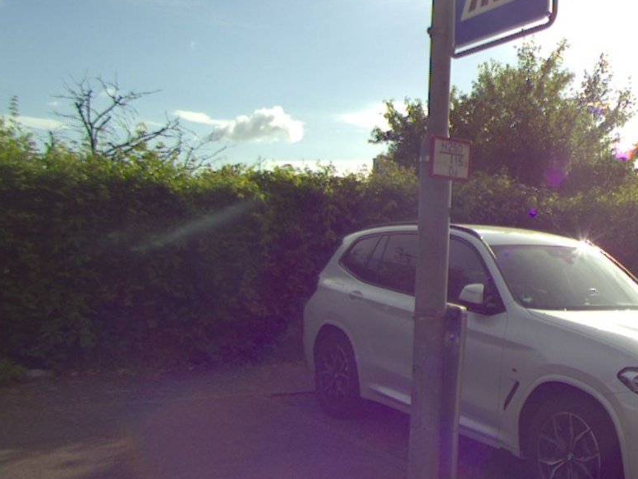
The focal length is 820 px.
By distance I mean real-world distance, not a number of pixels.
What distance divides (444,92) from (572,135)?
10.5 metres

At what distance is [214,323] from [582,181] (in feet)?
32.8

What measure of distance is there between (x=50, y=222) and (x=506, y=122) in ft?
26.4

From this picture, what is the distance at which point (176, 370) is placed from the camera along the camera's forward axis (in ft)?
28.7

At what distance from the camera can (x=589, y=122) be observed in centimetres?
1637

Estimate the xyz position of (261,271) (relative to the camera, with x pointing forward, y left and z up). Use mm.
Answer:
(9404, 605, -351)

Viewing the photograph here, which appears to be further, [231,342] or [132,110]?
[132,110]

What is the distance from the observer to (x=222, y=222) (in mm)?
9189

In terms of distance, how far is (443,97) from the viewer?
407 cm

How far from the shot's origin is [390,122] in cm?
1577

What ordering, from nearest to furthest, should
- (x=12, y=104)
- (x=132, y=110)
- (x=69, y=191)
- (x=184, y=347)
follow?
(x=69, y=191) < (x=184, y=347) < (x=12, y=104) < (x=132, y=110)

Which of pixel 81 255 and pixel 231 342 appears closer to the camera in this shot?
pixel 81 255

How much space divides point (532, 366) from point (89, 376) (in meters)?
4.93

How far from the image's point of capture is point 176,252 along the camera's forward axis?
8934 millimetres

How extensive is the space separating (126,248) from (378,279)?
319 centimetres

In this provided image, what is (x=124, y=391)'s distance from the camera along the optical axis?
769cm

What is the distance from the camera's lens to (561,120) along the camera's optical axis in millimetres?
14354

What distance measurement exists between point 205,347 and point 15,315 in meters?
1.88

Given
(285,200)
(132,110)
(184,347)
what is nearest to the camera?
(184,347)

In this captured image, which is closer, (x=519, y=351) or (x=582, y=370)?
(x=582, y=370)

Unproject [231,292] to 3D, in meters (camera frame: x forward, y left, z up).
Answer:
(9.34, 0.94, -0.57)

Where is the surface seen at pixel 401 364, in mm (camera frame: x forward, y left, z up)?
(6169, -636, -912)

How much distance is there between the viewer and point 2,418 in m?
6.56
